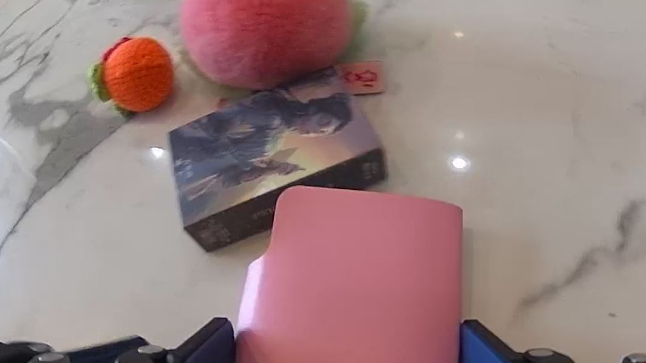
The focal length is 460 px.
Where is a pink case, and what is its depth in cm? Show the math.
Location: (349, 308)
Opposite edges: (239, 321), (458, 334)
Size in pixels = sqrt((458 - 239)**2 + (334 - 321)**2) = 219 px
Physical size ~ 6.5 cm
Depth = focal length * physical size / size in pixels = 460 * 6.5 / 219 = 13.7 cm
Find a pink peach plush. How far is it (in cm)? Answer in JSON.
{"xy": [264, 16], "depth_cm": 17.7}
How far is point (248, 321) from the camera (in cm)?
13.1
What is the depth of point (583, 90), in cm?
21.1
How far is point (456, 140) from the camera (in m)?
0.205
